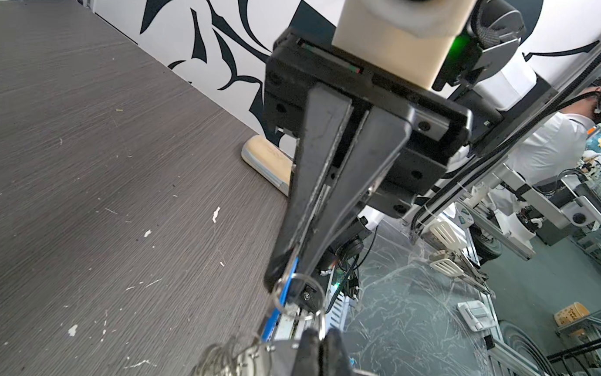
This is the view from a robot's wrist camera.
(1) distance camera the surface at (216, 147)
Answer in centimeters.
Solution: Depth: 63.4 cm.
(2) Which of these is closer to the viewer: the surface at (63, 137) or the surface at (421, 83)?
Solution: Pretty sure it's the surface at (421, 83).
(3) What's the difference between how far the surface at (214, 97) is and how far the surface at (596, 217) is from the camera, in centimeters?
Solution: 34.6 cm more distance.
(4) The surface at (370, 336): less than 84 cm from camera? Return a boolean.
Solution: true
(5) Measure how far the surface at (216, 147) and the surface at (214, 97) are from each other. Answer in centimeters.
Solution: 24.0 cm or so.
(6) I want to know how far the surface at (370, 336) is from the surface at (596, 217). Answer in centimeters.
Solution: That's roughly 43.0 cm.
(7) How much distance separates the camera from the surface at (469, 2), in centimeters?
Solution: Its depth is about 7.1 cm.
